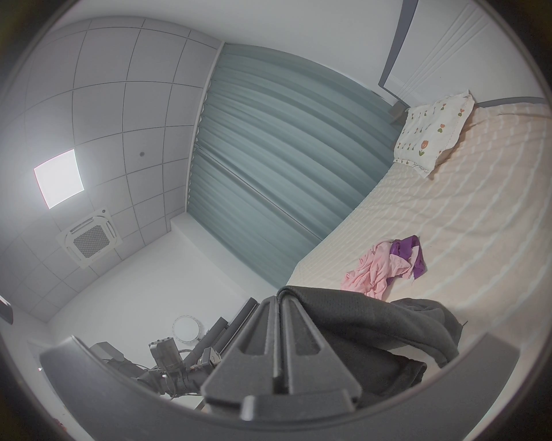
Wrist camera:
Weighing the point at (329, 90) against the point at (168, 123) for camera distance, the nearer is the point at (329, 90).
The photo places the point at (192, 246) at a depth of 2.86 meters.
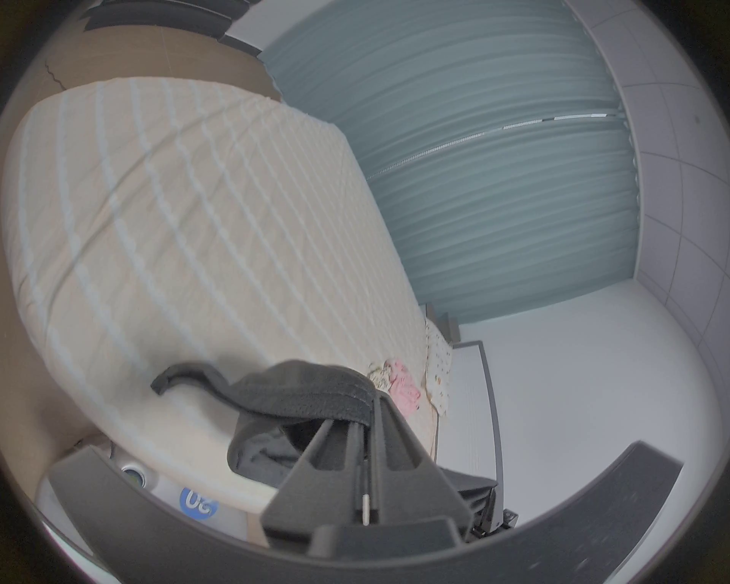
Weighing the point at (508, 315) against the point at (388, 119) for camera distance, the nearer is the point at (388, 119).
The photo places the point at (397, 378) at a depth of 0.67 meters.
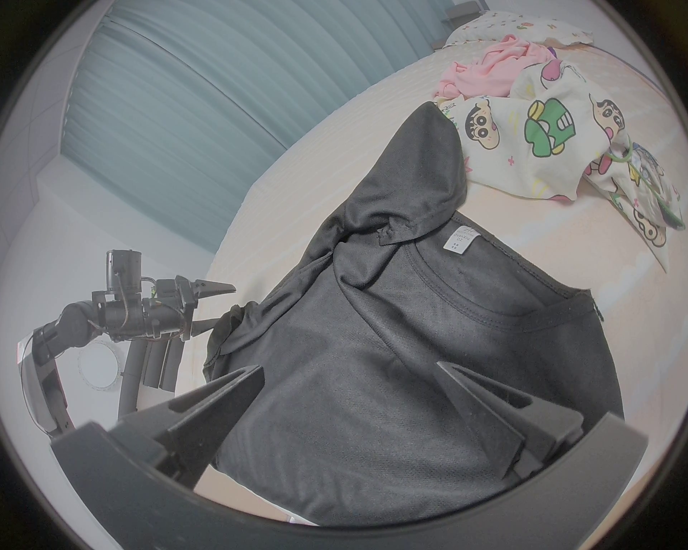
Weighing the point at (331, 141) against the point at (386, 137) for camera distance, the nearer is the point at (386, 137).
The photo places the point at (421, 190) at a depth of 0.16 meters.
